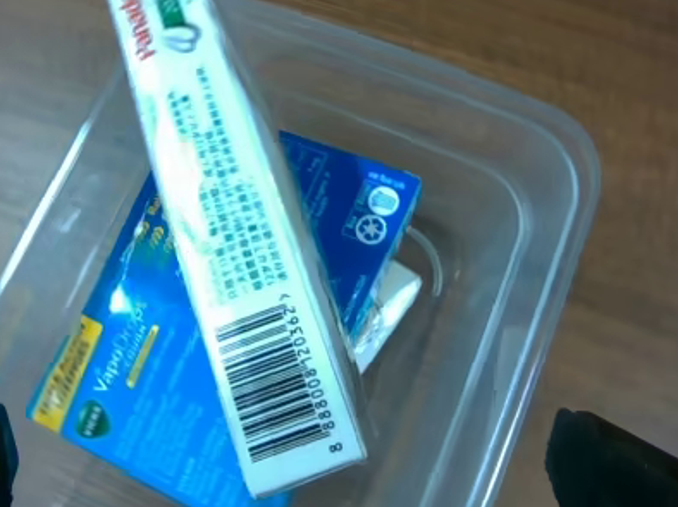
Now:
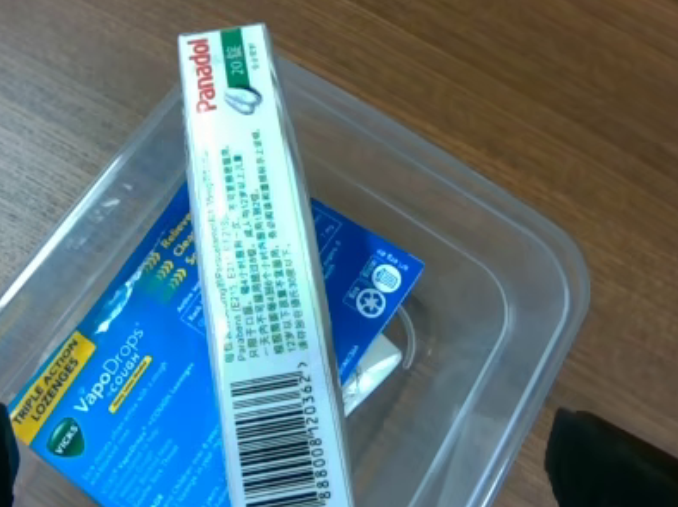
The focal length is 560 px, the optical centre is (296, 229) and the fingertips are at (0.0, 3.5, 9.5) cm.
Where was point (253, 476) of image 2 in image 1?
[252, 419]
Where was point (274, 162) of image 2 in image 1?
[223, 95]
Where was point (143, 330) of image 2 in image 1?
[146, 301]
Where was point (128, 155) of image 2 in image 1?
[88, 128]
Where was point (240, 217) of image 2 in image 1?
[197, 158]
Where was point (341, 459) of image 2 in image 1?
[341, 386]
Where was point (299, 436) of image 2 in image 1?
[292, 370]
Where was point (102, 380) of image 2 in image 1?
[115, 357]
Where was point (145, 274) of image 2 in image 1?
[138, 245]
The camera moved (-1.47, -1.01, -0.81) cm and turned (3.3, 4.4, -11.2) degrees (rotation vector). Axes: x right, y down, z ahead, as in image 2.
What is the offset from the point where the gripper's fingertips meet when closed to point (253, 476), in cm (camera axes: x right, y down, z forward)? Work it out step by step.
Same point in image 1: (252, 419)
Lens distortion: small
With the camera's turn undone = (252, 419) rotated by (-3.3, -4.4, 11.2) degrees = (167, 441)
Parallax in x = 167 - 253 = -86 px
Pixels from centre = 167 - 296 = -129 px
Depth = (focal length * move right - pixels from centre * move ahead) / parallax = (560 * (-1.47) - (-129) * (-0.81)) / (-86) = (-823.2 - 104.49) / (-86) = -927.69 / (-86) = 10.8 cm
Right of the camera = (x - centre x) * depth / focal length = (253 - 296) * 10.8 / 560 = -0.8 cm
Down from the camera = (y - centre y) * depth / focal length = (476 - 229) * 10.8 / 560 = 4.8 cm
From the fingertips = (right, down, depth) - fingertips = (-0.8, 4.8, 10.8) - (0.0, 3.5, 9.5) = (-0.8, 1.3, 1.3) cm
Between the fingers? maybe
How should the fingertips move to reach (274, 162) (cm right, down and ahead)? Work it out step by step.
Same point in image 1: (223, 95)
Lens distortion: small
With the camera's turn undone = (223, 95) rotated by (-3.3, -4.4, 11.2) degrees = (205, 111)
Parallax in x = 205 - 274 = -69 px
Pixels from centre = 205 - 296 = -91 px
Depth = (focal length * move right - pixels from centre * move ahead) / parallax = (560 * (-1.47) - (-91) * (-0.81)) / (-69) = (-823.2 - 73.71) / (-69) = -896.91 / (-69) = 13.0 cm
Right of the camera = (x - centre x) * depth / focal length = (274 - 296) * 13.0 / 560 = -0.5 cm
Down from the camera = (y - centre y) * depth / focal length = (162 - 229) * 13.0 / 560 = -1.6 cm
From the fingertips = (right, down, depth) - fingertips = (-0.5, -1.6, 13.0) - (0.0, 3.5, 9.5) = (-0.5, -5.1, 3.5) cm
Between the fingers? no
